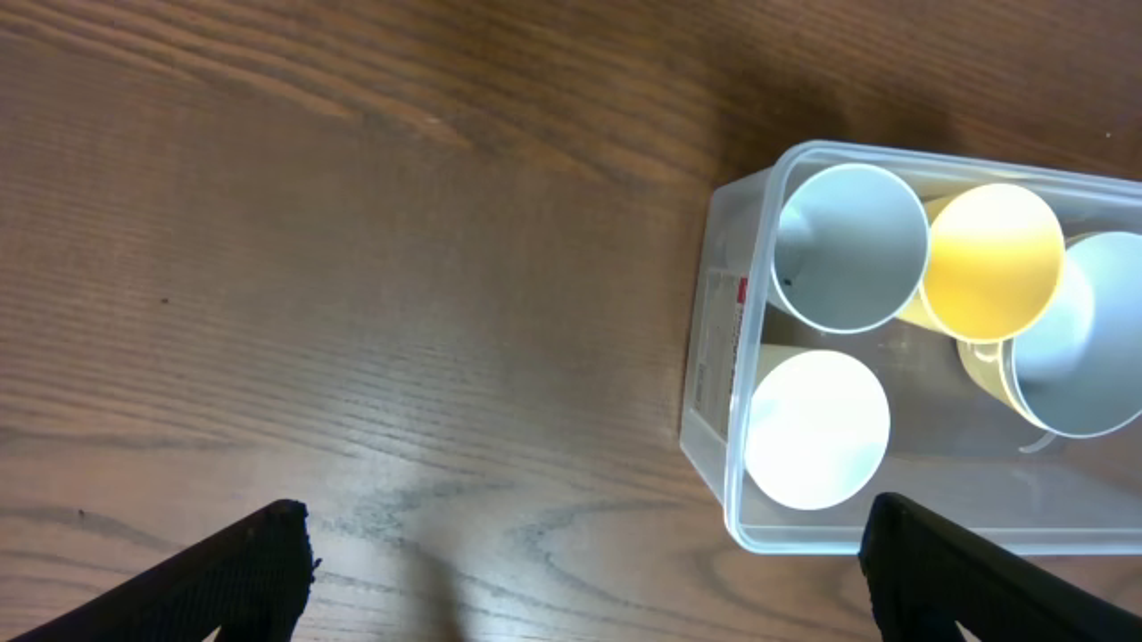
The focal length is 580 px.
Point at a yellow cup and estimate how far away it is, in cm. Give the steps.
Position in the image: (993, 277)
Edges: (968, 341), (1007, 184)
Size in pixels = sqrt((1007 - 968)**2 + (341 - 184)**2) = 162 px
Physical size ~ 7.6 cm
Distance from the camera = focal length * physical size / size in pixels = 580 * 7.6 / 162 = 27.2 cm
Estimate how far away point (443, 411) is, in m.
0.329
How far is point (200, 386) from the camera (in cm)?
30.5
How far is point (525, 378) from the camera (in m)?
0.335
